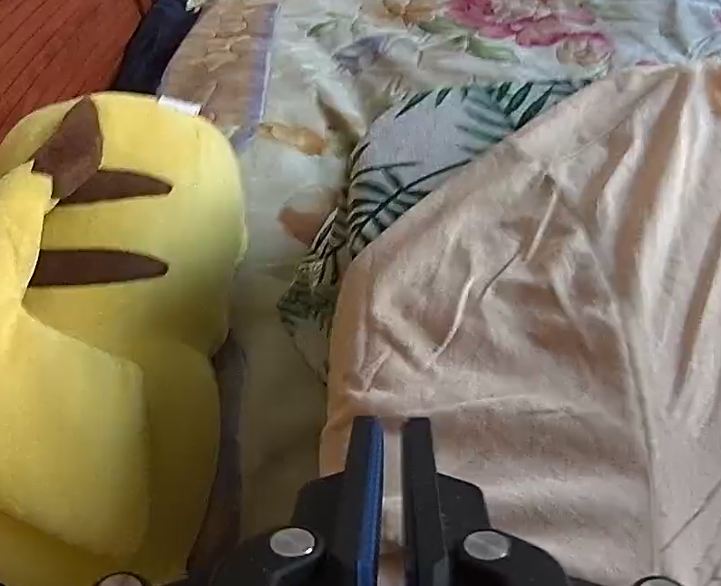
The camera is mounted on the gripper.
the floral bedspread at <501, 8> range from camera - 834 millimeters.
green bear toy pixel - No green bear toy in this image.
yellow plush toy (x, y) - <75, 344>
lens-to-surface at <605, 327> distance - 174 millimeters.
straight-line distance the surface at <271, 30> to the surface at <443, 351> - 803 millimeters.
